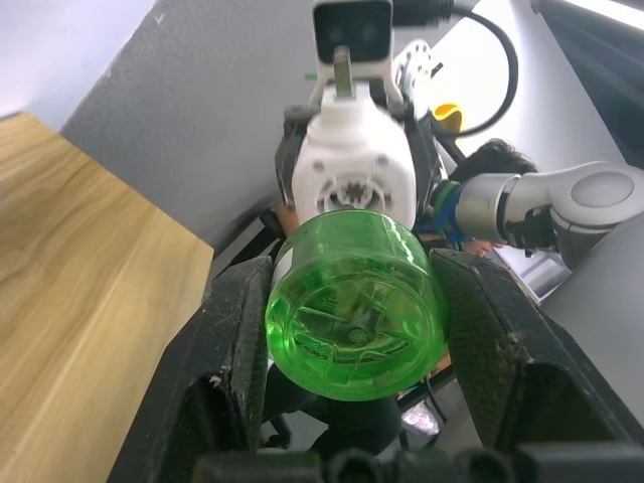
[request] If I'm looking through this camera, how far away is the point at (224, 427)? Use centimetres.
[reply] 6.5 centimetres.
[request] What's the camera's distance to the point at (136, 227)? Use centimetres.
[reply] 51.0 centimetres.
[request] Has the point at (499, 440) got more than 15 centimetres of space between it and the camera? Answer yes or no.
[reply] No.
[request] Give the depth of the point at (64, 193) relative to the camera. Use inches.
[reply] 17.7 inches.
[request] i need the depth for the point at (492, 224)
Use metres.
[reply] 0.346 metres.
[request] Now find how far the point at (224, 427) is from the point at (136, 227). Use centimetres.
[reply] 49.8 centimetres.
